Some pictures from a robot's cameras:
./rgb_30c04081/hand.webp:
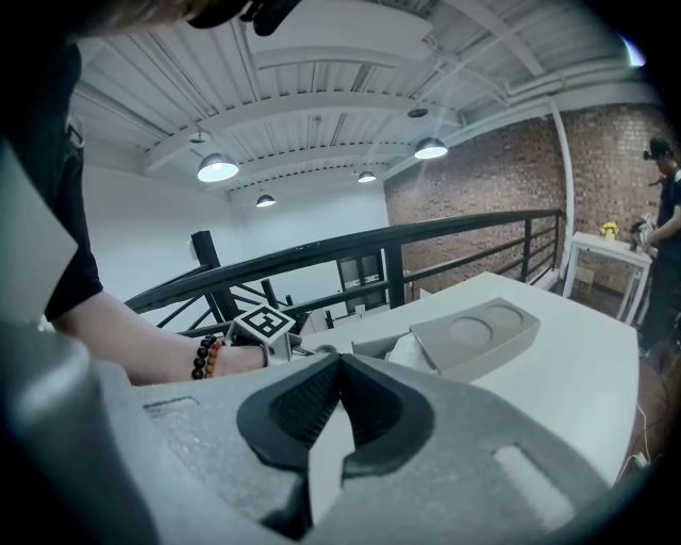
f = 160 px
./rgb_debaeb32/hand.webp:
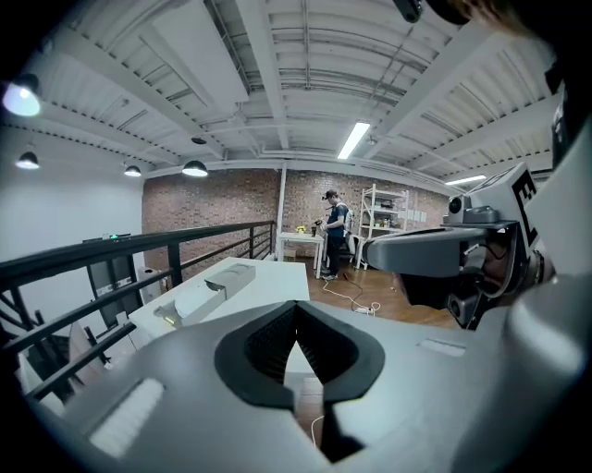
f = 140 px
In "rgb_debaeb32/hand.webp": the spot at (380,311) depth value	1.51 meters
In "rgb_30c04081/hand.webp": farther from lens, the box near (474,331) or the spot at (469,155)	The spot at (469,155)
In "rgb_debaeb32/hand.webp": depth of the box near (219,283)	0.49 meters
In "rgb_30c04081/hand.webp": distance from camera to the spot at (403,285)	0.67 meters
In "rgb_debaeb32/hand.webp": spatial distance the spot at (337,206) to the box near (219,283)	2.11 meters
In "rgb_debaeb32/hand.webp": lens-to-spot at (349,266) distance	3.18 meters
